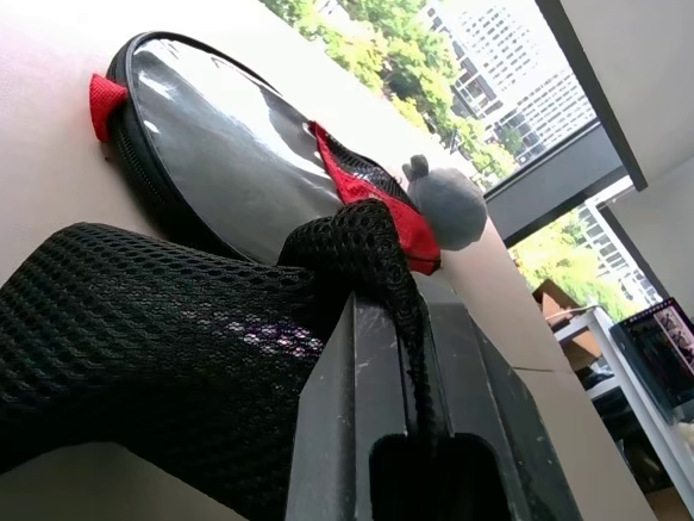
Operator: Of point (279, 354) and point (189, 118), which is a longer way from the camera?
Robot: point (189, 118)
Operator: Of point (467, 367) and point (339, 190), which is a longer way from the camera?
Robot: point (339, 190)
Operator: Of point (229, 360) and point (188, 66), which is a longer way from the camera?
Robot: point (188, 66)
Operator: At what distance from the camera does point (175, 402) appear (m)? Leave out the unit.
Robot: 0.09
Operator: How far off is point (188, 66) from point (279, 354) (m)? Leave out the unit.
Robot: 0.23
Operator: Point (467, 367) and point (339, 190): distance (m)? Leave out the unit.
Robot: 0.25
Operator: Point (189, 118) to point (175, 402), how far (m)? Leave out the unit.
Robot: 0.18
